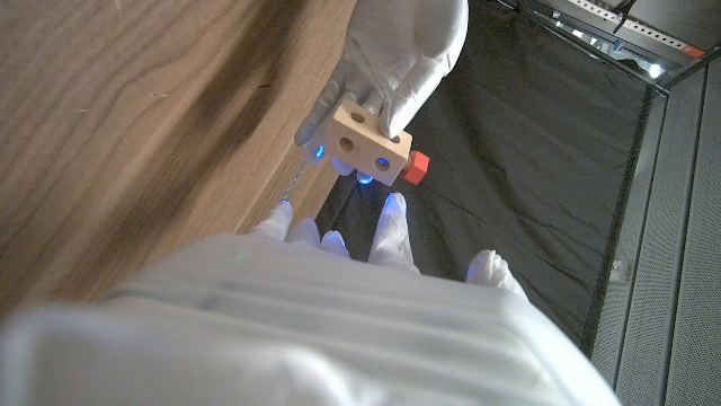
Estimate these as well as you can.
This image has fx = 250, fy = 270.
how far away is the red-headed screw at (x=416, y=167) from the camera in this shot
No need to be exact. Answer in a sentence.
Answer:
That's 0.22 meters.
how far away is the pale drilled wooden block at (x=368, y=138) from the camera in this shot
No need to be exact. Answer in a sentence.
Answer:
That's 0.20 meters.
how far away is pixel (x=73, y=103) from the camera in this shot
No need to be exact. Answer in a sentence.
Answer:
That's 0.14 meters.
how far away is pixel (x=215, y=58) from the camera in this shot
No need to be exact. Answer in a sentence.
Answer:
That's 0.21 meters.
